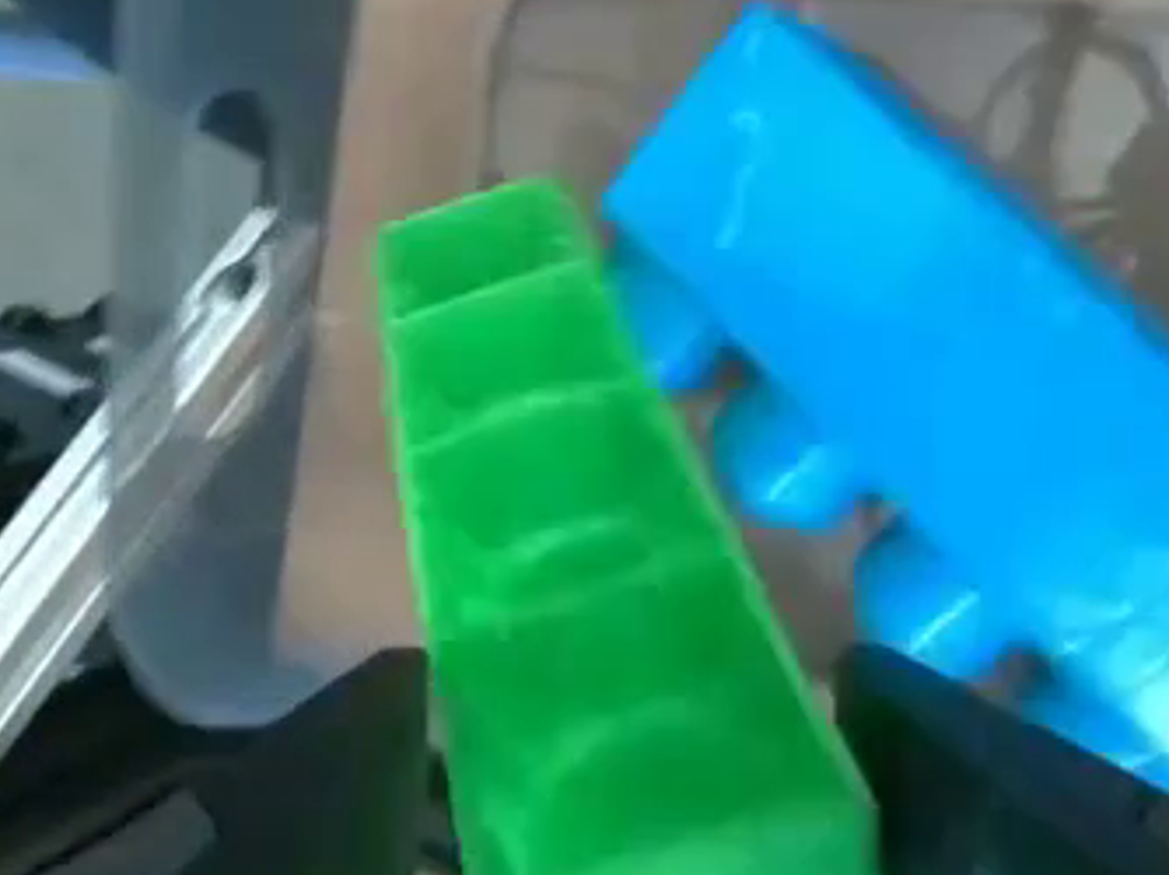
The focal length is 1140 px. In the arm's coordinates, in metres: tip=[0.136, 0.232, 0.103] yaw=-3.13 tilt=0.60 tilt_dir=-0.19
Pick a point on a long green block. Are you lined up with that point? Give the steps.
Long green block: at (607, 663)
Going straight down, the gripper lands at: (636, 688)
Offset right in the picture ~ 0.001 m
Offset up in the picture ~ 0.005 m
Picture right, in the arm's axes = (cos(yaw), sin(yaw)) = (cos(-3.13), sin(-3.13)) = (-1.000, -0.012)
Picture up, in the arm's axes = (-sin(yaw), cos(yaw)) = (0.012, -1.000)
Move = offset right * picture right + offset up * picture up = 0.001 * (-1.000, -0.012) + 0.005 * (0.012, -1.000) = (-0.001, -0.005) m
Goal = tip + move = (0.136, 0.232) + (-0.001, -0.005) = (0.135, 0.227) m
Distance to move = sqrt((-0.001)**2 + (-0.005)**2) = 0.005 m
Lined up (within 0.02 m)? 0.005 < 0.02, so yes
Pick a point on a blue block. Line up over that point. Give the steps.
Blue block: at (1044, 561)
Going straight down, the gripper lands at: (636, 688)
Offset right in the picture ~ 0.024 m
Offset up in the picture ~ -0.001 m
Picture right, in the arm's axes = (cos(yaw), sin(yaw)) = (cos(-3.13), sin(-3.13)) = (-1.000, -0.012)
Picture up, in the arm's axes = (-sin(yaw), cos(yaw)) = (0.012, -1.000)
Move = offset right * picture right + offset up * picture up = 0.024 * (-1.000, -0.012) + (-0.001) * (0.012, -1.000) = (-0.024, 0.001) m
Goal = tip + move = (0.136, 0.232) + (-0.024, 0.001) = (0.112, 0.233) m
Distance to move = sqrt((-0.024)**2 + 0.001**2) = 0.024 m
Lined up already (within 0.02 m)? 0.024 >= 0.02, so no
